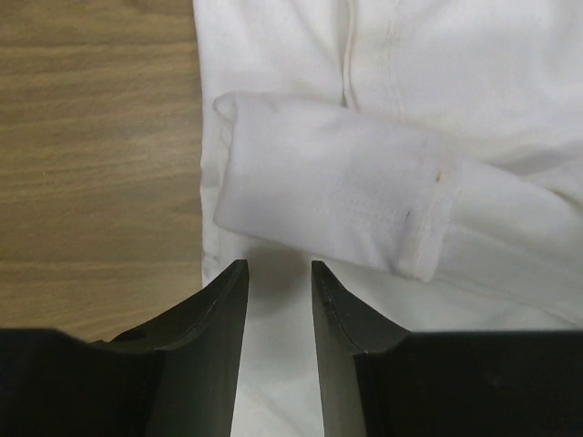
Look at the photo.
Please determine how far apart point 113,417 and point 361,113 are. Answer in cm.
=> ~13.9 cm
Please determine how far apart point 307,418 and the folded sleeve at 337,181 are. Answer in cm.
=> ~12.8 cm
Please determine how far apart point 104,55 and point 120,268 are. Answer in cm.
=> ~10.3 cm
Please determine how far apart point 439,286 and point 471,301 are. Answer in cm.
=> ~1.8 cm
